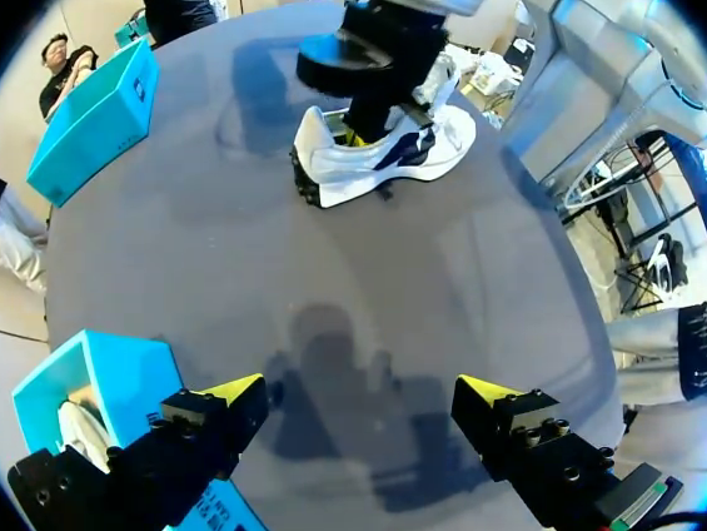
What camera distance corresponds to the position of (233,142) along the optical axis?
0.359 m

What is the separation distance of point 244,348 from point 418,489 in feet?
0.893

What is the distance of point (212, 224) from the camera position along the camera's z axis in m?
0.313

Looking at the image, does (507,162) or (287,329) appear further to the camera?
(507,162)

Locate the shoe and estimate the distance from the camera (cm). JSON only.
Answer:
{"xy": [382, 148], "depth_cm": 27.5}

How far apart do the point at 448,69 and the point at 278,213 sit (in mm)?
275

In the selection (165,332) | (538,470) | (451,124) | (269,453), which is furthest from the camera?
(451,124)

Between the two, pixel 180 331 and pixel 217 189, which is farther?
pixel 217 189

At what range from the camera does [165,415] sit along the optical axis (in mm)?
60

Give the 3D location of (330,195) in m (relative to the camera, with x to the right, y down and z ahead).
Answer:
(-0.028, -0.086, 0.318)

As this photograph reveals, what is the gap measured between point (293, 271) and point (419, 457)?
0.887ft

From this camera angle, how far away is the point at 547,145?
560mm

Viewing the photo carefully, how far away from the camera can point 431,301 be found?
30.5 centimetres

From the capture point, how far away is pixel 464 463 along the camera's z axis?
0.243 meters

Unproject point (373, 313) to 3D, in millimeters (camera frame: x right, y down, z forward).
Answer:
(23, 54, 295)

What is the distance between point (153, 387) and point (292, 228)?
0.247 m

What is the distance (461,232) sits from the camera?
1.112 ft

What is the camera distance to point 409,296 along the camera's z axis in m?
0.305
